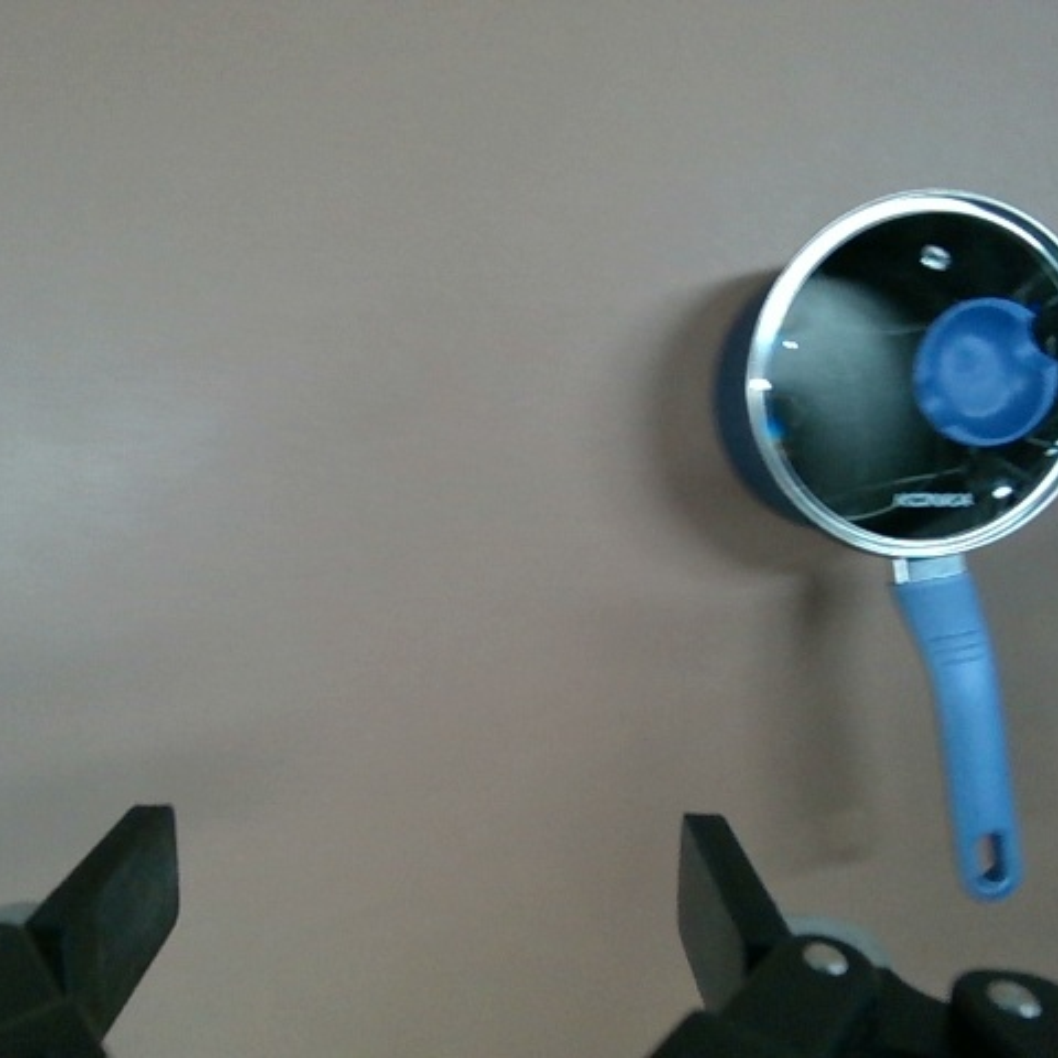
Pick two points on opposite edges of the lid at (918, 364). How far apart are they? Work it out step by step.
Physical size ~ 16.4 cm
Opposite edges: (803, 249), (1051, 497)
Size in pixels = sqrt((1051 - 803)**2 + (497 - 249)**2) = 351 px
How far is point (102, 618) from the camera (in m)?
0.490
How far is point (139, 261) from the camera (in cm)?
47.2
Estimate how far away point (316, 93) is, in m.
0.465
